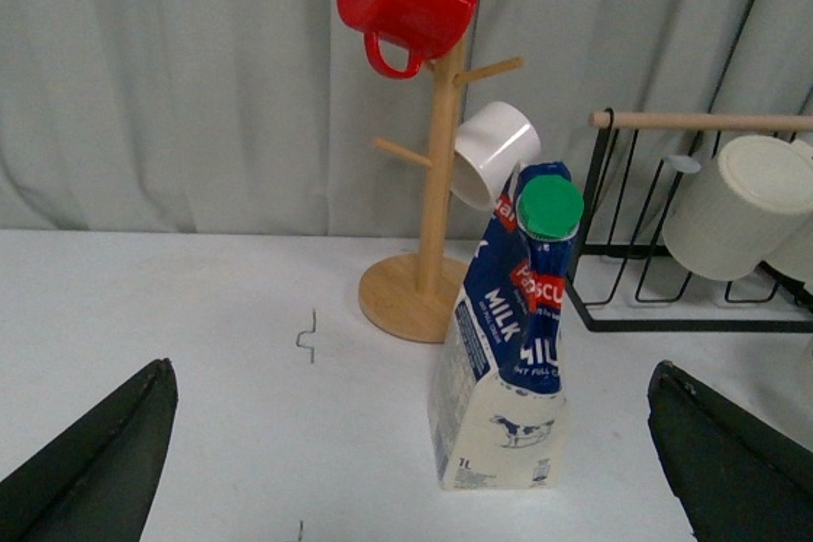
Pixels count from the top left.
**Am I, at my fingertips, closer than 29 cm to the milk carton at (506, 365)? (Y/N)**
Y

